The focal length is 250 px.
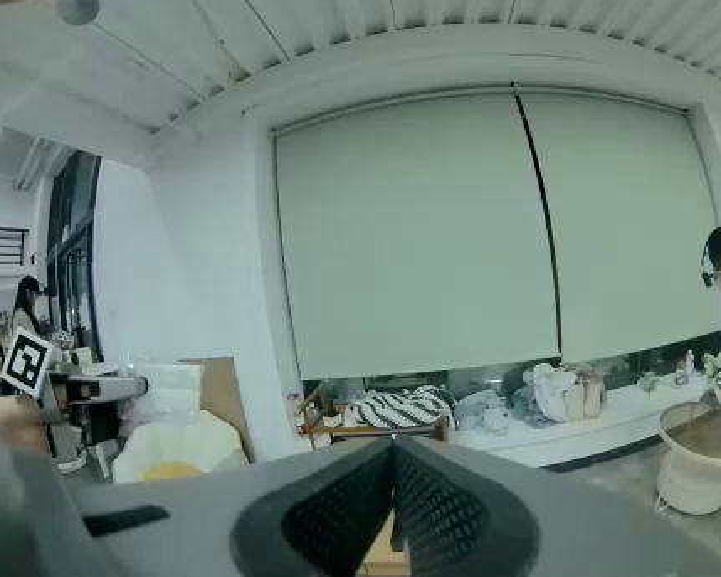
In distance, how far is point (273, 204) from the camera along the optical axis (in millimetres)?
1757

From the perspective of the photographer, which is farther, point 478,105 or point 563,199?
point 478,105

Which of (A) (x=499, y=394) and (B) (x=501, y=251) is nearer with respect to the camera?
(B) (x=501, y=251)

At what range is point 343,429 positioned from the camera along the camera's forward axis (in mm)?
1103

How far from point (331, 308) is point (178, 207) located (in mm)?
1461

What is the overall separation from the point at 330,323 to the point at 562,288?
4.954ft

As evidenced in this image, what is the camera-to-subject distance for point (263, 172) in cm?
168.4

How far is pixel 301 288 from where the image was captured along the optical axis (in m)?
1.726

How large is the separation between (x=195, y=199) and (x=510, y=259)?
2211 millimetres

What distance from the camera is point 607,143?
3.869ft

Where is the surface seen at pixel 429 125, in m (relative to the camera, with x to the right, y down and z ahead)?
(0.423, -1.090, 1.514)

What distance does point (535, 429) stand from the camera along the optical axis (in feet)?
3.716

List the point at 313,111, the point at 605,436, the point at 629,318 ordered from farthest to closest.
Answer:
the point at 313,111
the point at 629,318
the point at 605,436

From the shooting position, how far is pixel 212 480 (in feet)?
0.185

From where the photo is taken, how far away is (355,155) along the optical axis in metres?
1.640

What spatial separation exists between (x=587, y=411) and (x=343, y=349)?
1.585 metres

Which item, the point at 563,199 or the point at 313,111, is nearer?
the point at 563,199

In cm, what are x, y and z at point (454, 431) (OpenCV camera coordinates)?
(55.0, 85.6, 131.0)

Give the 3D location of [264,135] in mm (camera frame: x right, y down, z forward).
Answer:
(-718, -1121, 1729)

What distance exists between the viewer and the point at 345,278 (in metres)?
1.643

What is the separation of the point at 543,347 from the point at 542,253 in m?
0.593

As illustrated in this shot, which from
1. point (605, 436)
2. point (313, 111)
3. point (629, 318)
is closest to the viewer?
point (605, 436)

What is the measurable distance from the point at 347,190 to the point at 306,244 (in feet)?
1.450
